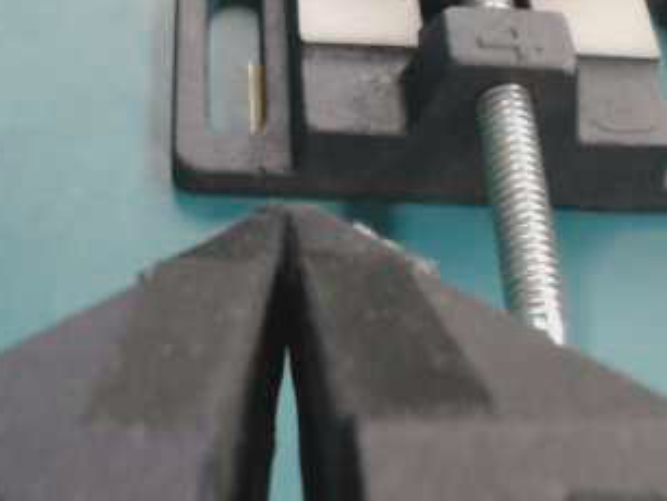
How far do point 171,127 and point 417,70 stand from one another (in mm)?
73

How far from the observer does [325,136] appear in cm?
35.8

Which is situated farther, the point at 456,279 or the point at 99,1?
the point at 99,1

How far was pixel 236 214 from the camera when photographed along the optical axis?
0.370 metres

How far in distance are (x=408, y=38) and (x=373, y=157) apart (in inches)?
1.51

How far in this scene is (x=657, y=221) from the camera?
0.388 meters

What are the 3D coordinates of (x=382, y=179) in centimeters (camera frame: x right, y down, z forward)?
(1.3, -1.9, 37.2)

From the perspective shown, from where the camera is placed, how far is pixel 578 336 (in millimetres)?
359

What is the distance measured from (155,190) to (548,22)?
112 mm

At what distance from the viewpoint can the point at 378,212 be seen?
0.376m

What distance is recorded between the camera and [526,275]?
11.94 inches

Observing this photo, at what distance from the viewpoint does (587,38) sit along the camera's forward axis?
387 millimetres

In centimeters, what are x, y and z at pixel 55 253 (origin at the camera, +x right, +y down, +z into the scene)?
(-7.1, 0.1, 35.3)

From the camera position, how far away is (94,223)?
0.361m

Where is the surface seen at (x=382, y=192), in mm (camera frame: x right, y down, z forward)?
(13, -16, 376)

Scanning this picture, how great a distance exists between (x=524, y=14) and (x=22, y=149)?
0.139 m

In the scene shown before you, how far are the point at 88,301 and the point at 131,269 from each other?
1.5 centimetres

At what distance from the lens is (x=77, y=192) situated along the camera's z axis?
36.7 cm

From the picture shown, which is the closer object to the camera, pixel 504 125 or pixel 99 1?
pixel 504 125
